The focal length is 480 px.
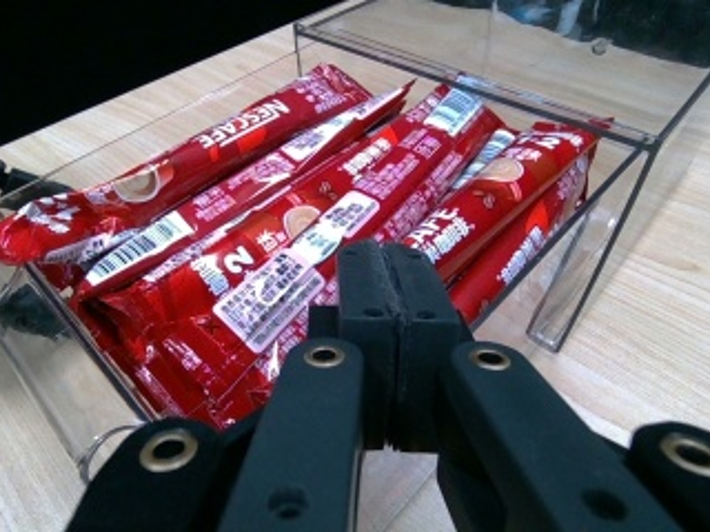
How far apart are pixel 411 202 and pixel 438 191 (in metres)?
0.01

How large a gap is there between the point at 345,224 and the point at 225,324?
4.2 cm

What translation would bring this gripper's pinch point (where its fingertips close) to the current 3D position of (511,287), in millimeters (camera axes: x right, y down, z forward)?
(35, -1, 13)

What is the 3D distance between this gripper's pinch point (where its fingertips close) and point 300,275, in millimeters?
19

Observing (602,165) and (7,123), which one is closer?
(602,165)

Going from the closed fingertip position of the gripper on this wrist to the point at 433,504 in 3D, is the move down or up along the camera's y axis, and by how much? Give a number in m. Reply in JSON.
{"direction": "down", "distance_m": 0.081}

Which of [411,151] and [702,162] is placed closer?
[411,151]

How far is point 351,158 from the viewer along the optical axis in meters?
0.15

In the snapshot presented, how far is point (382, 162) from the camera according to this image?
5.81 inches

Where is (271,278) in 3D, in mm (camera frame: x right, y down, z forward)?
(-20, 3, 112)

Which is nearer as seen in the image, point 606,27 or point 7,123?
point 606,27

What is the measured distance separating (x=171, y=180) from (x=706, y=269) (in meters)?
0.26

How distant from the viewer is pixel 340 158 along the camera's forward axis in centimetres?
15.6

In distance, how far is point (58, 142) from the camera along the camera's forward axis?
36.1 cm

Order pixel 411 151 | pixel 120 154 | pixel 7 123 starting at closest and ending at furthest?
pixel 411 151, pixel 120 154, pixel 7 123

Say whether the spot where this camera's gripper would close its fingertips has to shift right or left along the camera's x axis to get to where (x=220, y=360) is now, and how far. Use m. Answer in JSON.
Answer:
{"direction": "left", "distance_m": 0.034}

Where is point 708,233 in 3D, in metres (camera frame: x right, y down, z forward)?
(0.196, -0.018, 0.272)

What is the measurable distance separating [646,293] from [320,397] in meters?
0.23

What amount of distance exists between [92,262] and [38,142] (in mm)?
284

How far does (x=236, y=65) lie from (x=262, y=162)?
32.5 cm

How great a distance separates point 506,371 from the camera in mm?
70

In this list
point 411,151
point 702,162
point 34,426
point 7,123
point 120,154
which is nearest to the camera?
point 411,151

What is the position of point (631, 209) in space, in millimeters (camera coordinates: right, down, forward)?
(89, -18, 158)

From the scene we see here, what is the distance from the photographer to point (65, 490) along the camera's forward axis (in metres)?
0.19

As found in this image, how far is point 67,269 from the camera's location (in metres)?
0.14

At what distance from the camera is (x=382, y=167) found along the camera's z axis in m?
0.15

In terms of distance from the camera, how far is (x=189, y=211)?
152mm
